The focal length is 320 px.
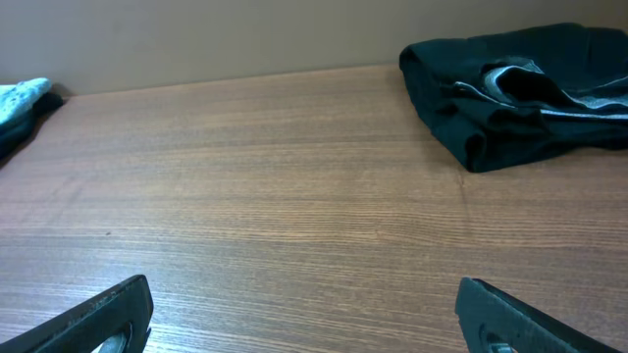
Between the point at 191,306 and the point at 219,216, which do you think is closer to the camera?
the point at 191,306

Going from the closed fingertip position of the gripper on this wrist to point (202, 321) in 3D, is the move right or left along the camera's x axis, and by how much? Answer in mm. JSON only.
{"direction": "left", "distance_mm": 80}

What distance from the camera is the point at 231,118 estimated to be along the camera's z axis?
48.3cm

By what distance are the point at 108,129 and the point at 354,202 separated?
44.8 centimetres

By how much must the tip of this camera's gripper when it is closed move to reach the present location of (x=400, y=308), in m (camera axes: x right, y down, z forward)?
(0.062, 0.057, 0.124)

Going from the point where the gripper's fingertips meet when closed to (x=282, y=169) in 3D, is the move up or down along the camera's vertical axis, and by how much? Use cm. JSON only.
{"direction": "up", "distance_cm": 4.2}

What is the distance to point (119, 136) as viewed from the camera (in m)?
0.497

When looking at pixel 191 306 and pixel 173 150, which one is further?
pixel 173 150

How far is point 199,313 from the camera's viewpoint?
0.240m

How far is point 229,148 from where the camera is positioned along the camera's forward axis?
0.415 meters

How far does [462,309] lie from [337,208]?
0.210 m

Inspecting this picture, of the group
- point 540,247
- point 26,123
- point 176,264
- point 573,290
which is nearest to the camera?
point 573,290

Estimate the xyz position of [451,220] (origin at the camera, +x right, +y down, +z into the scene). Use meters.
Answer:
(0.120, 0.038, 0.270)

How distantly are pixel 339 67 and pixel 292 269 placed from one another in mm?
415

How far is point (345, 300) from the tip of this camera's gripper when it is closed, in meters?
0.148

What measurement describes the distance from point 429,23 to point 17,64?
80.6cm

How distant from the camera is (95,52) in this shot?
0.607 meters

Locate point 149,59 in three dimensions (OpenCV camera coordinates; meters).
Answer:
(-0.308, -0.222, 0.604)

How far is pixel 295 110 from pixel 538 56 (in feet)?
1.026

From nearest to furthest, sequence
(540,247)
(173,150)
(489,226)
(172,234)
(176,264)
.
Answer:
(540,247)
(489,226)
(176,264)
(172,234)
(173,150)

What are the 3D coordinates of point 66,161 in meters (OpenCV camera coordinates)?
(-0.358, -0.021, 0.462)

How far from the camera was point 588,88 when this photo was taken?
317 millimetres

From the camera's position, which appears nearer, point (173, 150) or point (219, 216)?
point (219, 216)

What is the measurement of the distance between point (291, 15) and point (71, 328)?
540 mm

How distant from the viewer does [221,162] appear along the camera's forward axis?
1.291 feet

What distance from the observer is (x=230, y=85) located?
58.5 cm

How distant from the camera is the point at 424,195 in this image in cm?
29.7
